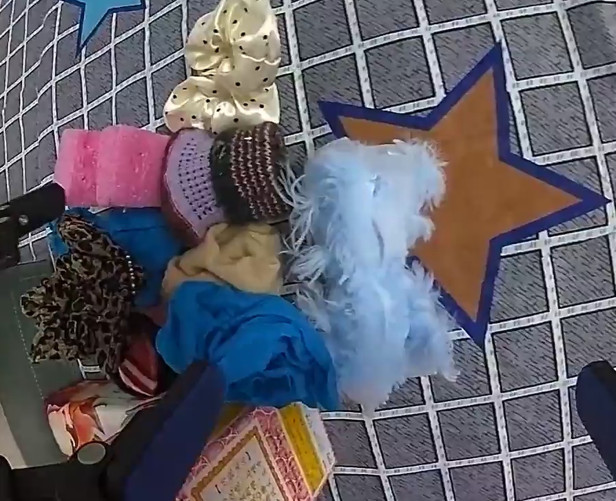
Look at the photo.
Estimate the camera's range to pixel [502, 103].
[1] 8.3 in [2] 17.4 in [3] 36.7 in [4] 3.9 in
[1] 8.3 in
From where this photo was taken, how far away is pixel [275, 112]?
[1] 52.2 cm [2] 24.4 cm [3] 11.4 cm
[2] 24.4 cm
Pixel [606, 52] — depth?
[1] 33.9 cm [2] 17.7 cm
[2] 17.7 cm
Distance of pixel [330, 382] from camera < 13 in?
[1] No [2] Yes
[2] Yes
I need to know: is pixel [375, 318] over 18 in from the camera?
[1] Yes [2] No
[2] No
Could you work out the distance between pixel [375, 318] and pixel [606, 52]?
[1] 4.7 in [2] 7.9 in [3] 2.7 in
[2] 7.9 in
